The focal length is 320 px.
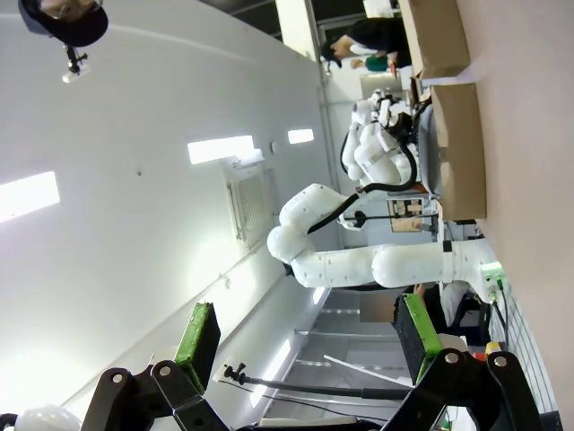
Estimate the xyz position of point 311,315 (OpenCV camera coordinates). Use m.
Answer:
(0.358, 1.360, 4.596)

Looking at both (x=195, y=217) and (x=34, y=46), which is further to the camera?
(x=195, y=217)

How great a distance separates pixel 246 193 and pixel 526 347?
2.92 meters

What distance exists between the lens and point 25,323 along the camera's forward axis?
1.24 meters

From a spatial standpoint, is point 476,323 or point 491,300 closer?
point 491,300

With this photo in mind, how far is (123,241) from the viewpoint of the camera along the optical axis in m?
1.91

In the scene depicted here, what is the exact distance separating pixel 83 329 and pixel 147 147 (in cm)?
128.2

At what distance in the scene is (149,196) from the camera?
212.8 centimetres

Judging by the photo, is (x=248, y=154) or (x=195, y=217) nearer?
(x=195, y=217)

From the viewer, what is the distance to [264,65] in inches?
151.95

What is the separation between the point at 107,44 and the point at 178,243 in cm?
153.7

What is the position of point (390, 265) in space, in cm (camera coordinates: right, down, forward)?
(27.4, 11.5, 82.9)

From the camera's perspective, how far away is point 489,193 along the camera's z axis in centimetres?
48.3

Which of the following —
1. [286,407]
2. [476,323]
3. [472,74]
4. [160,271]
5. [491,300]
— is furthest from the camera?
[286,407]

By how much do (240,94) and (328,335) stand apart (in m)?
3.24

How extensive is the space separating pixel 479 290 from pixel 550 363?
656 millimetres

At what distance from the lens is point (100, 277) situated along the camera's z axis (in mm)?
1734

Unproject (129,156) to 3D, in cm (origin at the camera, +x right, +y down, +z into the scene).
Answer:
(-103.8, -42.8, 195.8)

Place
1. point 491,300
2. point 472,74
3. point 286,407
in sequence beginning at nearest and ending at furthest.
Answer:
point 472,74
point 491,300
point 286,407

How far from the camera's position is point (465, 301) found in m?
2.72

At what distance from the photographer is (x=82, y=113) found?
1.59 meters

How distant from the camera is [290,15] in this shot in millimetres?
5527

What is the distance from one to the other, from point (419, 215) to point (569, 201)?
321.8 centimetres
